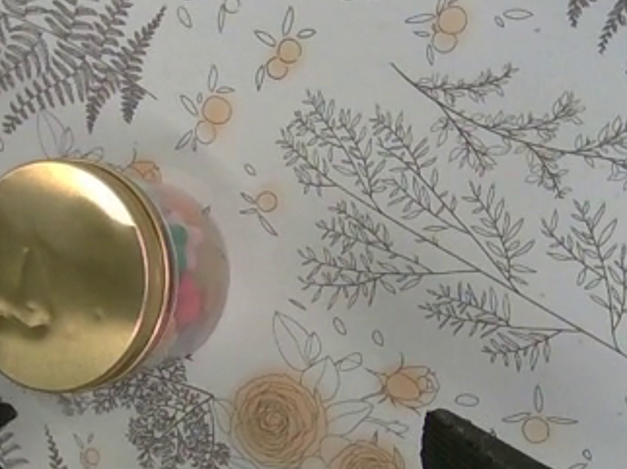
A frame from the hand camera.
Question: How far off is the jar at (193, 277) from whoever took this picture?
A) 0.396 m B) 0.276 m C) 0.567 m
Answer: B

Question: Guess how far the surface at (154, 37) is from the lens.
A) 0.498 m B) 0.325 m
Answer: B

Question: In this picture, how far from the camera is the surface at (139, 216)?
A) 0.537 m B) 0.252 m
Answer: B

